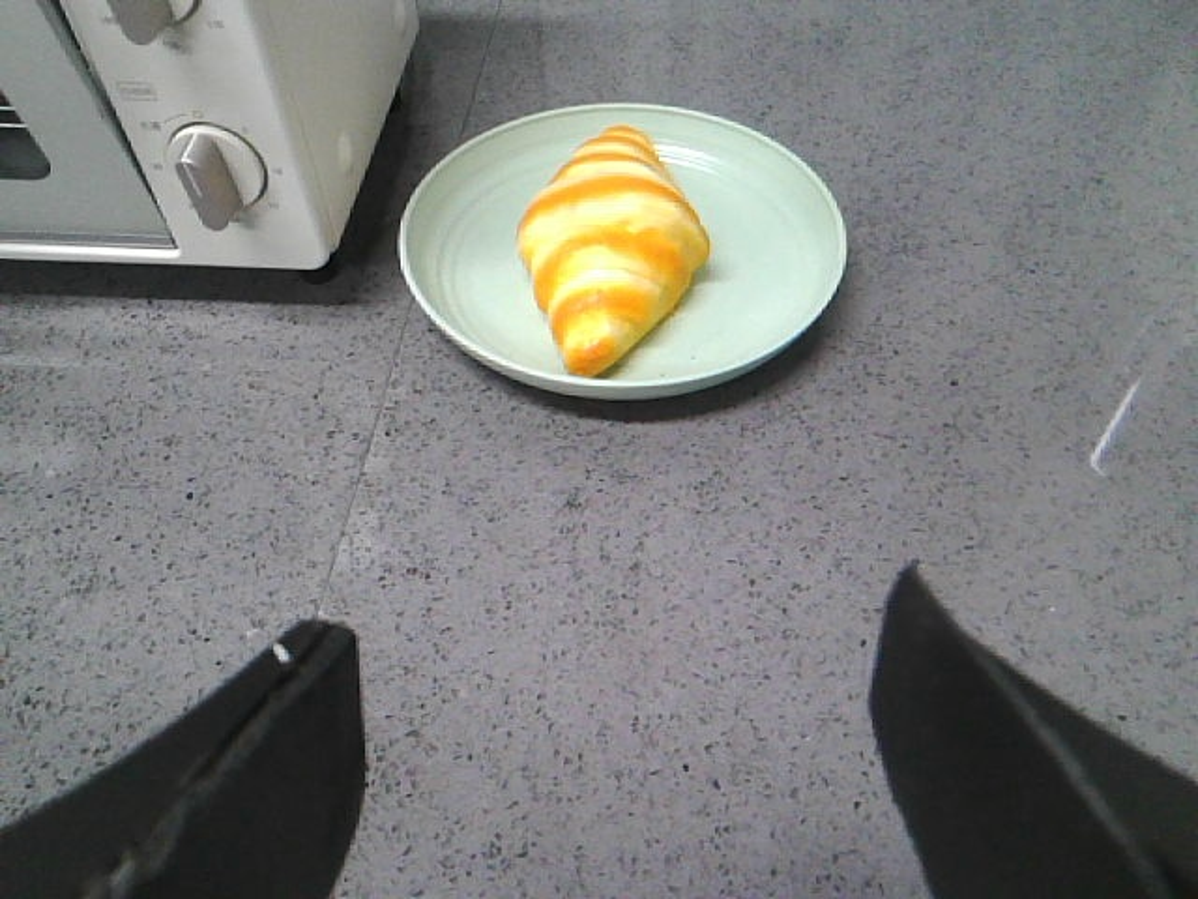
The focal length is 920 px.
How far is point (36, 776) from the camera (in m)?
0.285
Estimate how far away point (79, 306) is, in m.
0.419
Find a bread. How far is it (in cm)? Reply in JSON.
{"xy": [613, 244], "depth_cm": 37.6}
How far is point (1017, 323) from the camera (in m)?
0.407
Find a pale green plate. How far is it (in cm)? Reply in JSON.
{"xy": [768, 281], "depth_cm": 41.7}
